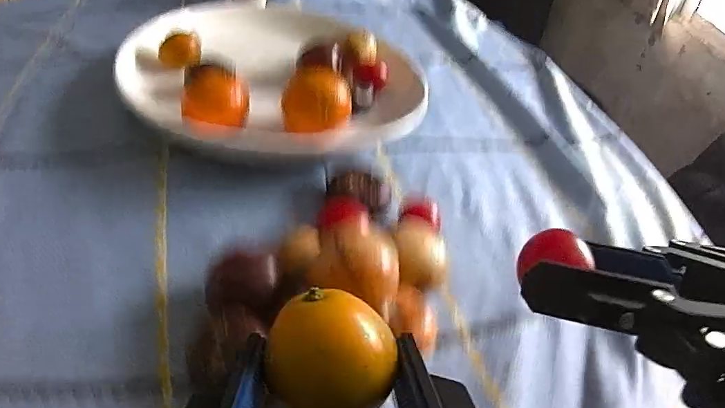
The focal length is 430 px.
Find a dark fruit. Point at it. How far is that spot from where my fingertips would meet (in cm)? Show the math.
Where the fingertips would meet: at (328, 352), depth ≈ 13.1 cm
Dark fruit: at (245, 276), depth ≈ 18.3 cm
Ahead = object depth - fingertip depth = 18.3 - 13.1 = 5.2 cm
Right of the fingertips ≈ -3.7 cm
Down from the fingertips ≈ -1.9 cm
Total distance = √(ahead² + right² + down²) = √(5.2² + (-3.7)² + (-1.9)²) = 6.7 cm
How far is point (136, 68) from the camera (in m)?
0.30
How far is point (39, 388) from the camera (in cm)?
15.5
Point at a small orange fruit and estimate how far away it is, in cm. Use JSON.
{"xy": [329, 348], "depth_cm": 10.1}
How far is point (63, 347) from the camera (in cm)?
17.2
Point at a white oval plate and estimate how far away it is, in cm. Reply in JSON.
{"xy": [256, 39], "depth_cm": 39.0}
